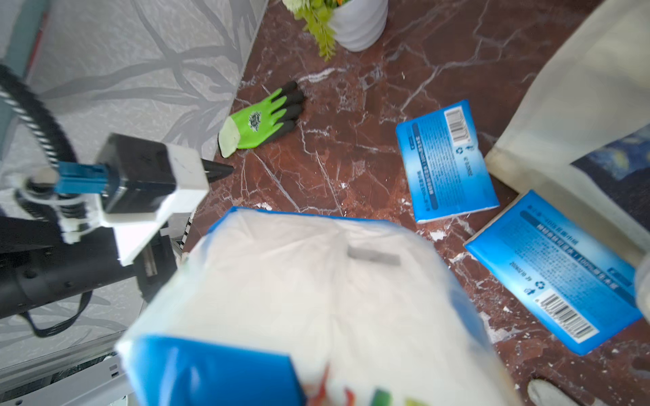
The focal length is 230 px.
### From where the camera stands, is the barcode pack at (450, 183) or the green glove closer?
The barcode pack

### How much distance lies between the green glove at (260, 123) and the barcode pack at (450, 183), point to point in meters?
0.399 meters

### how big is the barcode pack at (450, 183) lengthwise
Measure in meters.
0.127 meters

